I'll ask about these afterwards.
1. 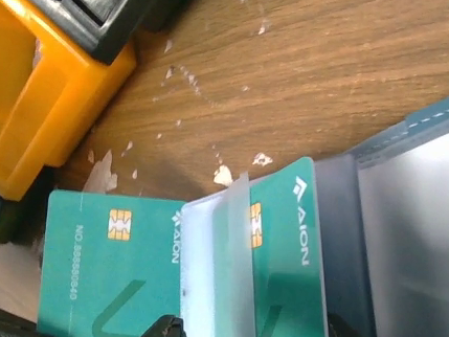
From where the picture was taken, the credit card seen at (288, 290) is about 0.086 metres away.
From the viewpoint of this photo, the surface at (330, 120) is 0.117 metres away.
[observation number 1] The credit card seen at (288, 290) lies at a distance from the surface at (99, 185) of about 0.167 metres.
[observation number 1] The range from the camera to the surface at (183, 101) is 0.179 metres.
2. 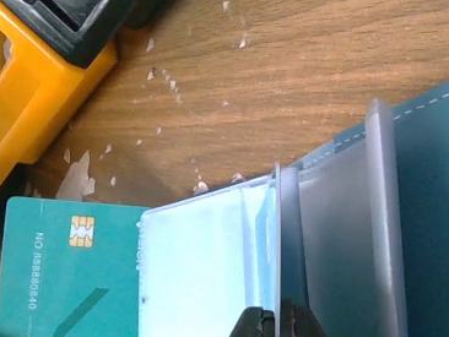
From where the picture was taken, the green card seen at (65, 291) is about 0.173 metres away.
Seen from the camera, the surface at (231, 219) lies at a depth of 0.132 metres.
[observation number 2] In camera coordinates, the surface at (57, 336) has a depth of 0.173 metres.
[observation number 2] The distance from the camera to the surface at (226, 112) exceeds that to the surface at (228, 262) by 0.038 metres.
